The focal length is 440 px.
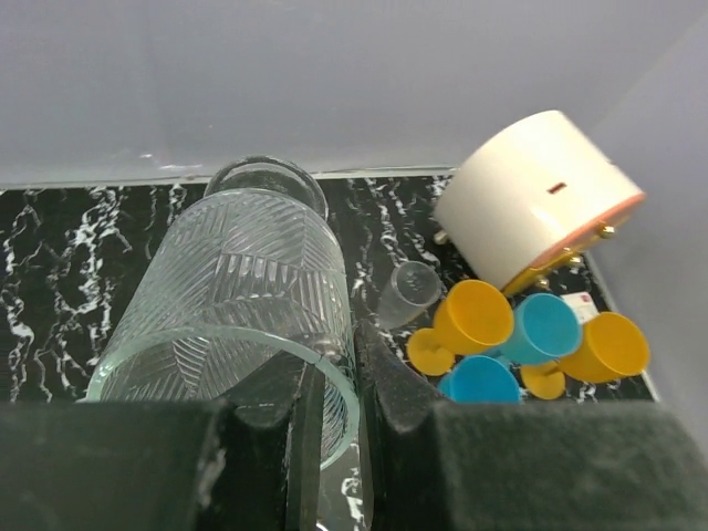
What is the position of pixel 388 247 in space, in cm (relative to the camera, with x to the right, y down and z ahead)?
(7.3, -3.6, 73.6)

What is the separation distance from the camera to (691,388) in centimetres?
68.5

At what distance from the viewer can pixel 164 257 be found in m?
0.127

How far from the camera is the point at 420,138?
0.781 metres

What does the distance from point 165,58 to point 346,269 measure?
0.387m

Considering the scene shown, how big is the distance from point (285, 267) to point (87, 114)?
0.623 metres

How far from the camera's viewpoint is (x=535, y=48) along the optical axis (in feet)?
2.142

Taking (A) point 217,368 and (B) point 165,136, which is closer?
(A) point 217,368

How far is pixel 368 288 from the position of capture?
0.692 meters

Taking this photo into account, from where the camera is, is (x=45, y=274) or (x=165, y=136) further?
(x=165, y=136)

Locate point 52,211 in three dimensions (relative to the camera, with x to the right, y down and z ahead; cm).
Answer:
(-44.0, -8.5, 64.3)

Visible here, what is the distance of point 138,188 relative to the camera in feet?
2.266

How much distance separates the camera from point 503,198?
0.560 m

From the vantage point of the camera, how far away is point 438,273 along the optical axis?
731mm

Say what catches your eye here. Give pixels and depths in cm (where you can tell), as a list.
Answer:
- flute stand blue goblets (539, 329): 56.5 cm
- marbled table (44, 277): 59.7 cm
- round white box (537, 194): 54.0 cm
- wine glass (238, 288)

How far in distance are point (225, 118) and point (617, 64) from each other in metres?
0.649

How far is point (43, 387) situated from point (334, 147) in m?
0.553
